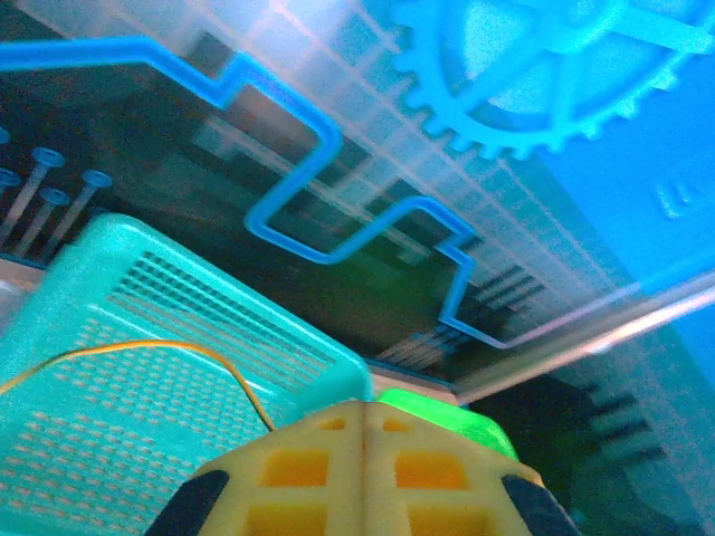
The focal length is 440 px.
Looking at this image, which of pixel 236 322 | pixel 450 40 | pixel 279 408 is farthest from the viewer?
pixel 279 408

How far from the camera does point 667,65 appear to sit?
0.380 metres

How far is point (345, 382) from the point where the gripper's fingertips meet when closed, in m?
0.458

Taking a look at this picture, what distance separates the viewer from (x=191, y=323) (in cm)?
47.4

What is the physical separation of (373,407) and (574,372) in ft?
2.812

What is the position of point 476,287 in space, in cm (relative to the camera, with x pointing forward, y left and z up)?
(63.4, -17.3, -2.9)

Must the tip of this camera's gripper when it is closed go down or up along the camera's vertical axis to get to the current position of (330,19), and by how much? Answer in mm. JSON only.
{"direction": "up", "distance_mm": 207}

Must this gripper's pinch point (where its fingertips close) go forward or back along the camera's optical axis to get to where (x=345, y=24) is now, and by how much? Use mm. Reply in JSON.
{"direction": "forward", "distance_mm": 211}

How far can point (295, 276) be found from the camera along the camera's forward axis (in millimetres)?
532

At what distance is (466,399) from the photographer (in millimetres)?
937

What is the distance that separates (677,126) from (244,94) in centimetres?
43.0

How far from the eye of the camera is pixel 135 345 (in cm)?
43.1

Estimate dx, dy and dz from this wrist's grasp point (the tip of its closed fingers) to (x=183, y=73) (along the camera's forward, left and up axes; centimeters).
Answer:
(21.8, 12.6, 17.4)

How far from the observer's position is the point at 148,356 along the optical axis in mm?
447

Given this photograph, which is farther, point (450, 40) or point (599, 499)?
point (599, 499)

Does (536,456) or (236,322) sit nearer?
(236,322)

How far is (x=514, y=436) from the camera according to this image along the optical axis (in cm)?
85.9

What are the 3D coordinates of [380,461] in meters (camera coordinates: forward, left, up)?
(0.067, -0.004, -0.030)

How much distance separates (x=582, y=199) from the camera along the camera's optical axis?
510 mm

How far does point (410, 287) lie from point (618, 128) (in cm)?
30.4

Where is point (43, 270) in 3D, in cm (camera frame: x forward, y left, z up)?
(43.1, 31.5, -0.3)

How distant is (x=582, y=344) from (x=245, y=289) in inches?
25.55

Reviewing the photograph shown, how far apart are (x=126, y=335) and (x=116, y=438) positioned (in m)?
0.101

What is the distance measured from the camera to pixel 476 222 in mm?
512

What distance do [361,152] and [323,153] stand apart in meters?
0.035

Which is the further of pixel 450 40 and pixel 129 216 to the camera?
pixel 129 216

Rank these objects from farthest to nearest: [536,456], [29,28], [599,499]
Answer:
[536,456]
[599,499]
[29,28]
